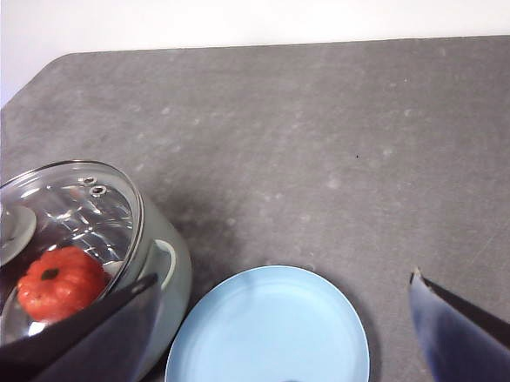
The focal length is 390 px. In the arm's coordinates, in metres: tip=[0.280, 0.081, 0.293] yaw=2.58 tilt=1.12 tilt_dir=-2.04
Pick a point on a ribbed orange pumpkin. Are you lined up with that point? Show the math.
Ribbed orange pumpkin: pixel (61, 283)
Going straight down, the gripper lands: below the image
Error right in the image ~ -0.250 m
Error up in the image ~ 0.130 m
Image right, in the arm's axes = (cos(yaw), sin(yaw)) = (cos(2.58), sin(2.58)) = (-0.846, 0.533)
Image up, in the arm's axes = (-sin(yaw), cos(yaw)) = (-0.533, -0.846)
Move = error right * image right + error up * image up = -0.250 * (-0.846, 0.533) + 0.130 * (-0.533, -0.846) = (0.142, -0.243) m
Goal = tip + move = (0.280, 0.081) + (0.142, -0.243) = (0.422, -0.162) m
Distance to move = sqrt(0.142**2 + (-0.243)**2) = 0.281 m
Lined up (within 0.02 m)? 0.281 >= 0.02, so no
